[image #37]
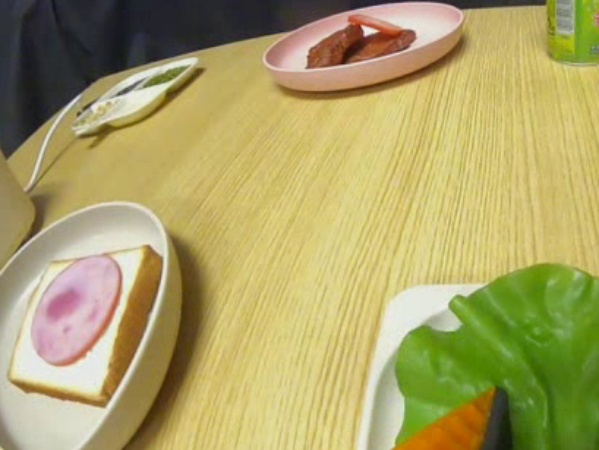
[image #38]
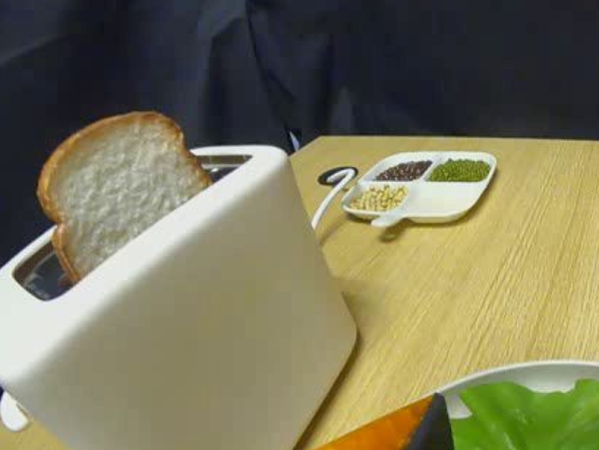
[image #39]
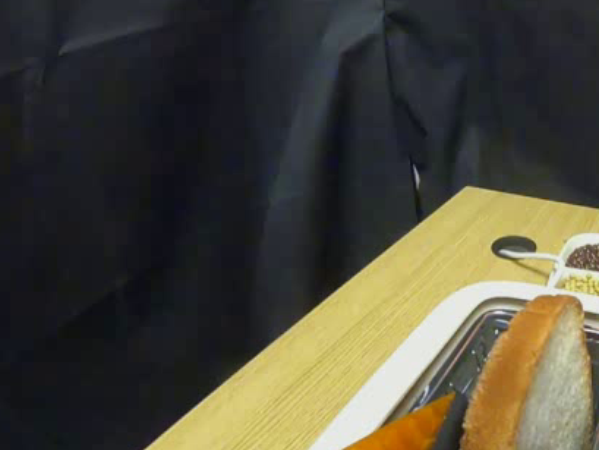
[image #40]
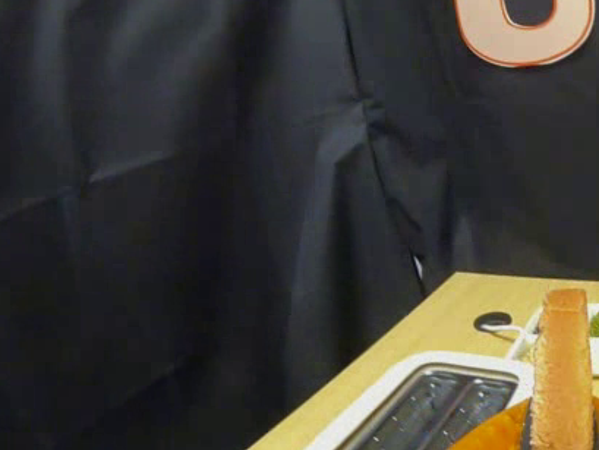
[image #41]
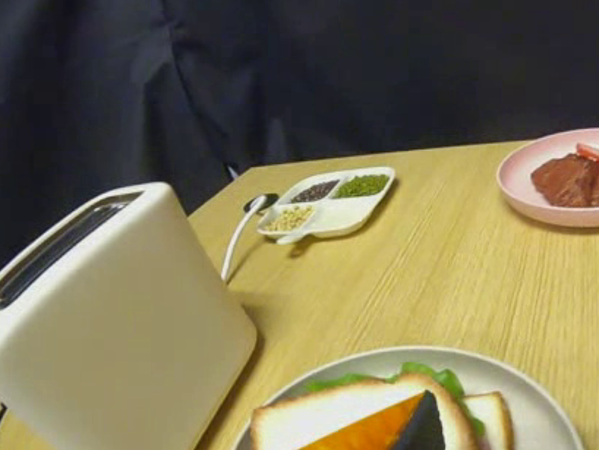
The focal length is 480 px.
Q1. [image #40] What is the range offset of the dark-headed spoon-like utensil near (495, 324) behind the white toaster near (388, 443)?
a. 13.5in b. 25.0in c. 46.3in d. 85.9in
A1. a

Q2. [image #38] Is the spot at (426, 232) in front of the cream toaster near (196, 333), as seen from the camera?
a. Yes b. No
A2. b

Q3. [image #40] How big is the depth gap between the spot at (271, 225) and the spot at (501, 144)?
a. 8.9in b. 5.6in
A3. b

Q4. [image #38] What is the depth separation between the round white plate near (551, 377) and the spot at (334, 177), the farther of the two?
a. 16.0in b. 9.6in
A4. a

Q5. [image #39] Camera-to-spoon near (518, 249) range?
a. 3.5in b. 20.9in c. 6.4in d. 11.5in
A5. b

